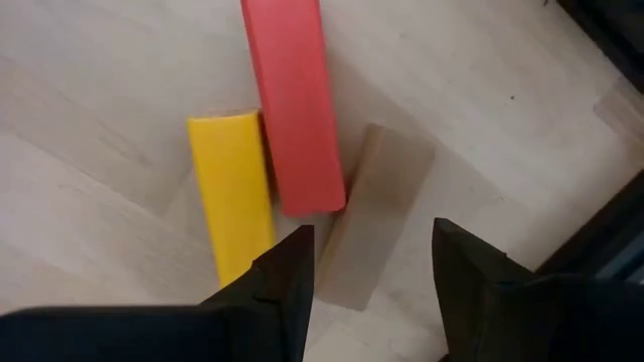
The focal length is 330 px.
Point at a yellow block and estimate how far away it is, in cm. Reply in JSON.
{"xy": [233, 191], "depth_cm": 11.3}
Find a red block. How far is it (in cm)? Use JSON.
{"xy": [295, 101], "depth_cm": 10.6}
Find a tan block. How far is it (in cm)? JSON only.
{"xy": [364, 210], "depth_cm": 13.3}
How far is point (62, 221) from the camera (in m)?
0.129
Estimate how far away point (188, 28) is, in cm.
11.0
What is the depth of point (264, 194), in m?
0.115
